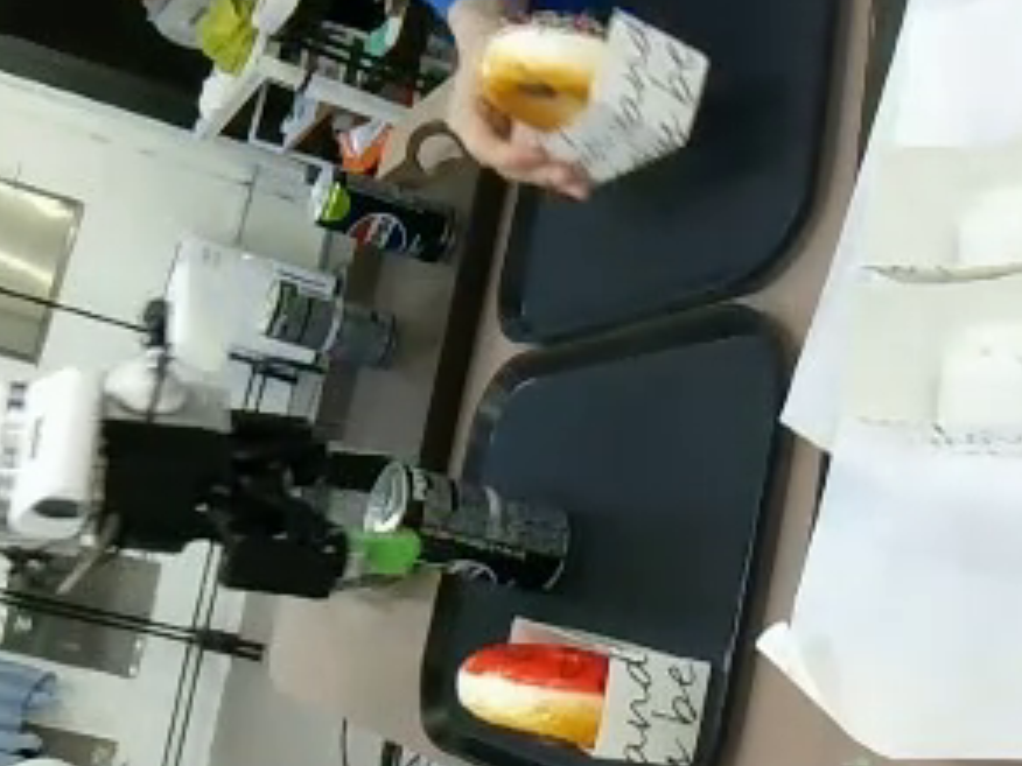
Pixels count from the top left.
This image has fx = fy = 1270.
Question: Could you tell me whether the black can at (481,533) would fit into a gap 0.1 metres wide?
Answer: Yes

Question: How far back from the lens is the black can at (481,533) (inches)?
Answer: 27.4

